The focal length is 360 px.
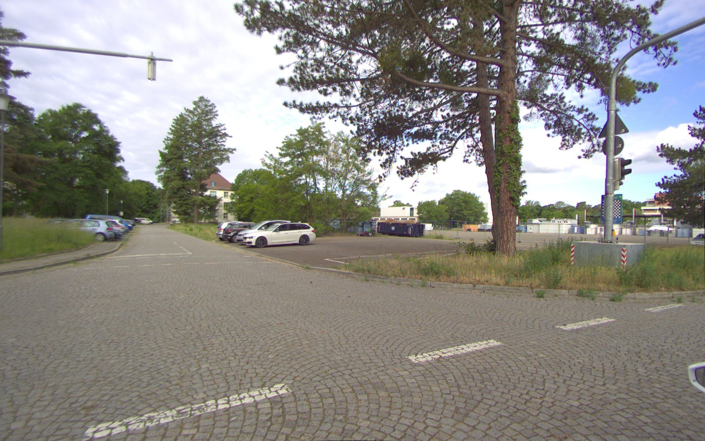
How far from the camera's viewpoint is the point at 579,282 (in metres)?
8.85

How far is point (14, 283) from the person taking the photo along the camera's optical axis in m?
8.25

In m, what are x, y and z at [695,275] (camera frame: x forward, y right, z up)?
(9.56, 9.01, -1.32)

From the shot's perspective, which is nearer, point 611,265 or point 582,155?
point 611,265

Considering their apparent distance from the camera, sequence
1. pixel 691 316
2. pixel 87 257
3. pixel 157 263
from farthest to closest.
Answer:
1. pixel 87 257
2. pixel 157 263
3. pixel 691 316

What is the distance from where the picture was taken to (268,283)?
8.68 meters

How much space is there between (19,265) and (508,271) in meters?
14.6

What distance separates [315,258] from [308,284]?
5657 millimetres

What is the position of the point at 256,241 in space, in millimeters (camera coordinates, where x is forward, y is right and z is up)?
(21604, -5908, -1028)

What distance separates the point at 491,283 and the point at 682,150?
44.1 meters

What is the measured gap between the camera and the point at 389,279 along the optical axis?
997 cm

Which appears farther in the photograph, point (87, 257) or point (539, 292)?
point (87, 257)

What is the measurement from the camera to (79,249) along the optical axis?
16.3m

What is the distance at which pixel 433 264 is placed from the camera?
9.95 m

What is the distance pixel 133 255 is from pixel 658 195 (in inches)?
1958

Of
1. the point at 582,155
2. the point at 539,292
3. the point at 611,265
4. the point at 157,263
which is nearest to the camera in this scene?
the point at 539,292

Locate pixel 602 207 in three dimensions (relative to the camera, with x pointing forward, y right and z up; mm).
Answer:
(10834, 7397, 446)

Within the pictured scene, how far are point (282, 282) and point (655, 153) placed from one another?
158ft

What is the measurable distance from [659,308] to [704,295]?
2.89 meters

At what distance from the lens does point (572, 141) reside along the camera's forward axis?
18771 mm

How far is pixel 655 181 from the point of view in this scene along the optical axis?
3801 centimetres

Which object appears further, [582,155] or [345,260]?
[582,155]

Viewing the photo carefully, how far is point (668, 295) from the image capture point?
847 cm
